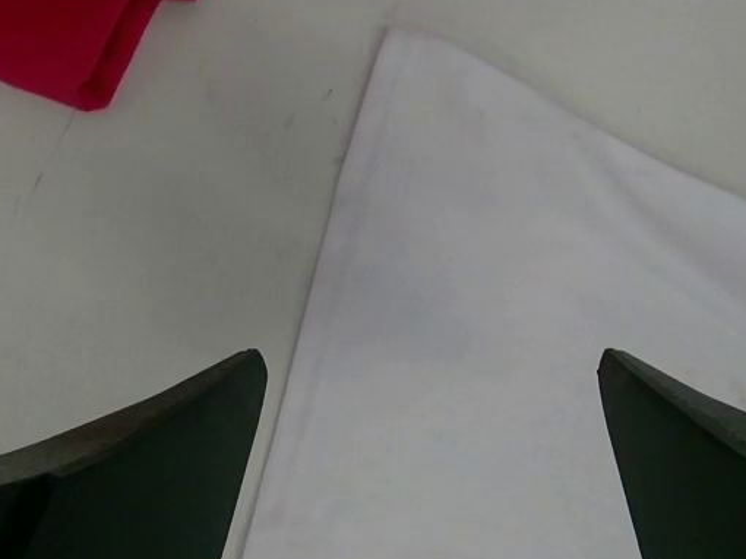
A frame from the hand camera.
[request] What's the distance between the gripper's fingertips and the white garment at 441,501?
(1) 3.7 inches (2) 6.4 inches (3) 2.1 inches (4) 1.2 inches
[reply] 2
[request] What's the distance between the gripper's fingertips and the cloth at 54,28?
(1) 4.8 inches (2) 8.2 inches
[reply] 2
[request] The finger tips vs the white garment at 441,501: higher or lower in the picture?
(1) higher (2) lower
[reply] 1
